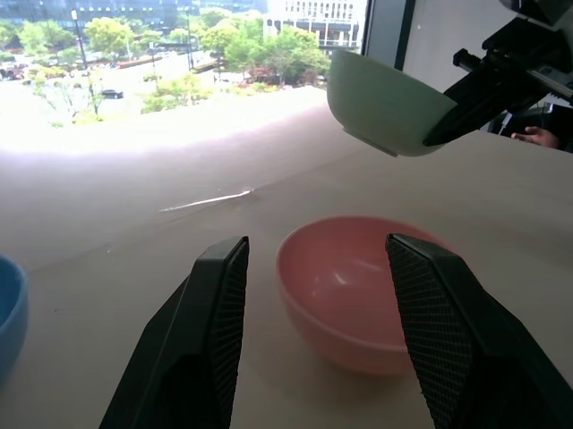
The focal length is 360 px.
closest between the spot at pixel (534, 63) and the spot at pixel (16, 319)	the spot at pixel (16, 319)
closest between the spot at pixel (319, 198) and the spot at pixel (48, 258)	the spot at pixel (48, 258)
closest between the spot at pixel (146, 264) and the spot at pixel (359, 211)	the spot at pixel (146, 264)
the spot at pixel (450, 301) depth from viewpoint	3 inches
